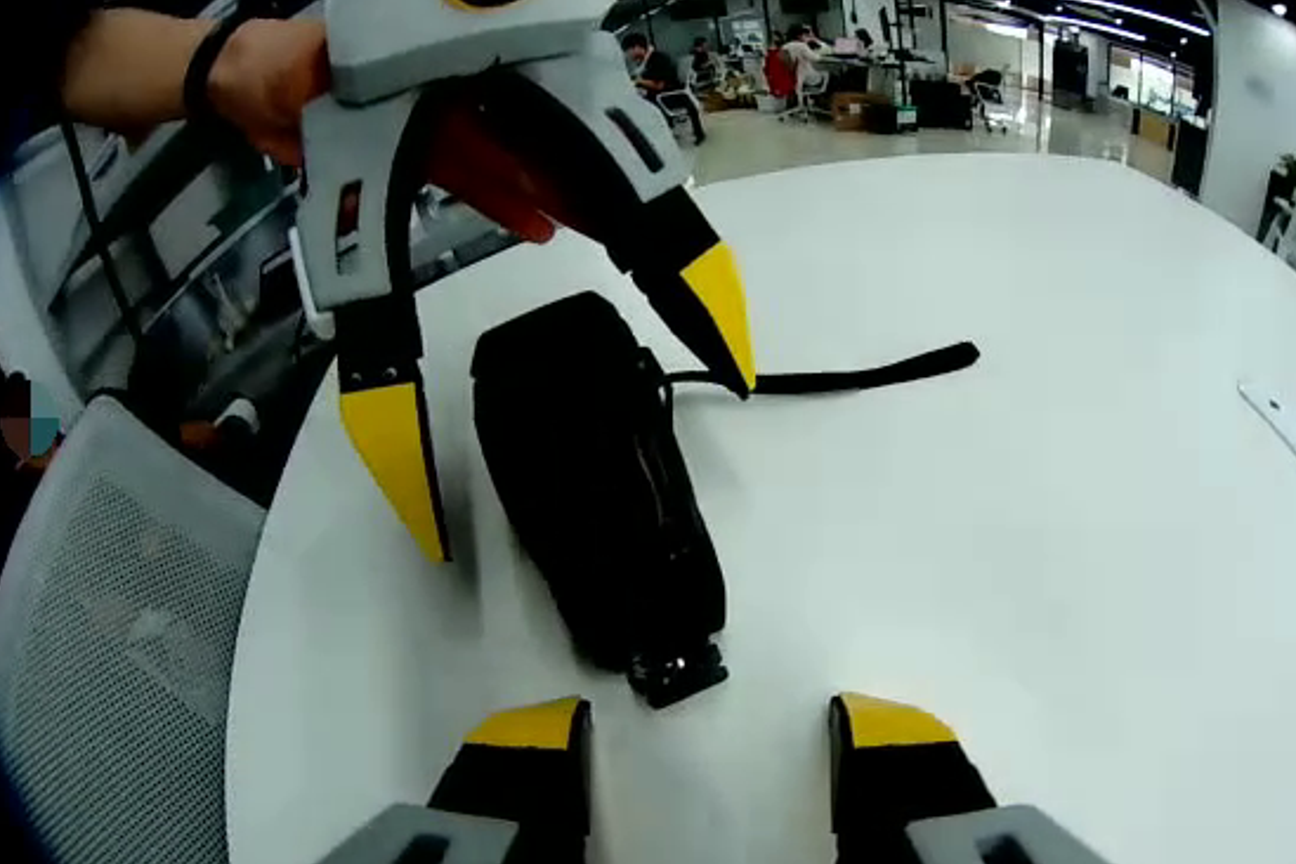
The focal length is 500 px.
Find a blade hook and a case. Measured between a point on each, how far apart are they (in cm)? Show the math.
Blade hook: at (678, 673), depth ≈ 12.7 cm
Case: at (593, 475), depth ≈ 10.9 cm
Difference in the image plane ≈ 5.7 cm
Depth difference = 12.7 − 10.9 = 1.8 cm
Straight-line distance = √(difference in the image plane² + depth difference²) = √(5.7² + 1.8²) = 6.0 cm
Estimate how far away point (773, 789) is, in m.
0.113
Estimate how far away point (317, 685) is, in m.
0.144
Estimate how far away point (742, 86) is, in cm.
430.9
